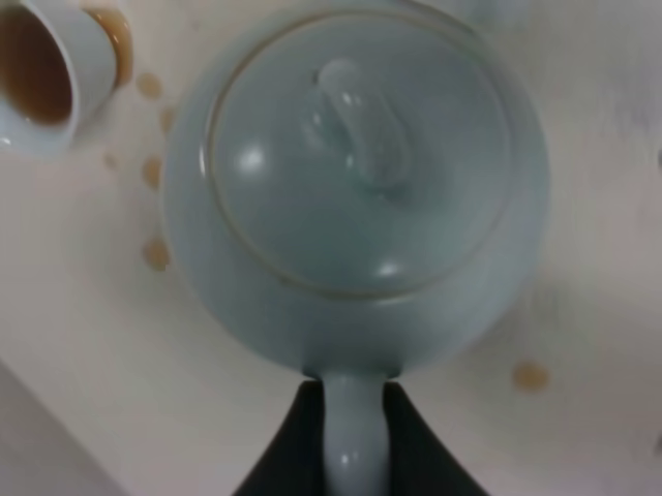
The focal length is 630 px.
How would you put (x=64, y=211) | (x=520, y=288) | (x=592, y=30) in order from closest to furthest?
(x=592, y=30), (x=520, y=288), (x=64, y=211)

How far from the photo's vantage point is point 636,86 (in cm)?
17.7

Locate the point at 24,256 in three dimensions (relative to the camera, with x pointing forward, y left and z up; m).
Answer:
(0.317, 0.153, -0.005)

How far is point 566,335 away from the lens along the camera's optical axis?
0.221m

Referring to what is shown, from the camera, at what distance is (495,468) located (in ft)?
0.851

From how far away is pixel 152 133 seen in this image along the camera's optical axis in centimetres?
25.2

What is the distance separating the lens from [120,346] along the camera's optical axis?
32.0 centimetres

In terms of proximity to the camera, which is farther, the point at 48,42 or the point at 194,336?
the point at 194,336

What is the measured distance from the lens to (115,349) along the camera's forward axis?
0.323 m

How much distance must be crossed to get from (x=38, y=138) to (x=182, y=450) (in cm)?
18.9

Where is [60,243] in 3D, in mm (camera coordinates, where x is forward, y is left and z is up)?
(302, 129, 2)

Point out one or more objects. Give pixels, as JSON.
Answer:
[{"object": "teapot", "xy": [358, 196]}]

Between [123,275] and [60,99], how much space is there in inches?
3.79

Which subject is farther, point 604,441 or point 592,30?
point 604,441

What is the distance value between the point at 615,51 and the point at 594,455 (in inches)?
5.82

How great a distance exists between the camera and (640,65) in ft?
0.572

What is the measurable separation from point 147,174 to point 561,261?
0.542 feet

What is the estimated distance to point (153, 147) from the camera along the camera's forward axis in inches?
10.03
